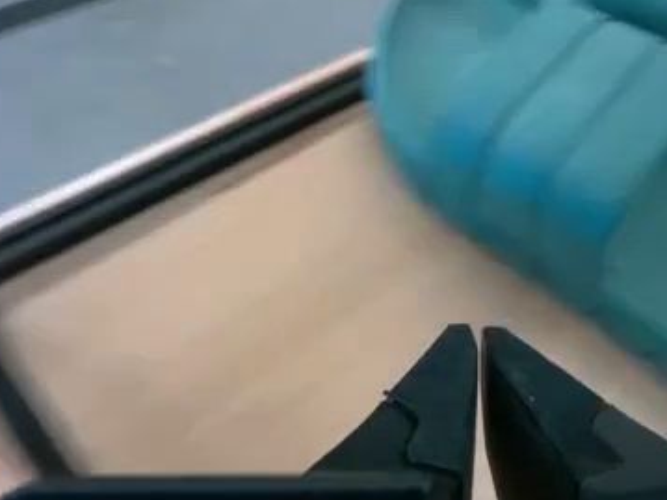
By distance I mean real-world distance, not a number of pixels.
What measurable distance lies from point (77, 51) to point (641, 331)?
5.339 ft

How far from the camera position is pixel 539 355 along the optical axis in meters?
0.087

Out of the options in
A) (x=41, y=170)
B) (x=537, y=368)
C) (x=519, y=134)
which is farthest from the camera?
(x=41, y=170)

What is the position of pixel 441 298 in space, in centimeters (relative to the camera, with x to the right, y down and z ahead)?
(4.1, 1.8, 22.6)

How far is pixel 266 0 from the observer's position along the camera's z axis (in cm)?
173.0

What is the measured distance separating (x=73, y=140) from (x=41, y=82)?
18.7cm

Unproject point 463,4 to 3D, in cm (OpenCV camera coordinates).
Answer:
(5.8, -10.9, 26.0)

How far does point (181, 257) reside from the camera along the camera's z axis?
22.4 centimetres

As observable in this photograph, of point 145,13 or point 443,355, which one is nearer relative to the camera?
point 443,355

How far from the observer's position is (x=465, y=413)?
0.228 feet

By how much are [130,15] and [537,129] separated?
65.51 inches

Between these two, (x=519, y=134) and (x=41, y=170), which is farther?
(x=41, y=170)

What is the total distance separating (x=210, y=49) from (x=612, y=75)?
1.551 meters

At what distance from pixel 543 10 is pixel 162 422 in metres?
0.200

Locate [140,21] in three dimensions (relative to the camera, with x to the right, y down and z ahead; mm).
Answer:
(-491, -592, 1635)

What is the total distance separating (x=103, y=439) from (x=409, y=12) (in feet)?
0.644

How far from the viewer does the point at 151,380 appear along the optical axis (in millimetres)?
204

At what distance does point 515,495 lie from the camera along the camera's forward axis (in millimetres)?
77

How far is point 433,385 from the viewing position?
3.07 inches

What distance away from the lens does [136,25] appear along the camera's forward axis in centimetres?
162.7

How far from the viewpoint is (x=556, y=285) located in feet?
0.688

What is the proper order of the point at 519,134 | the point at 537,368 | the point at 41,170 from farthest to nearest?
1. the point at 41,170
2. the point at 519,134
3. the point at 537,368

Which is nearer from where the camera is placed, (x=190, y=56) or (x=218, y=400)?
(x=218, y=400)
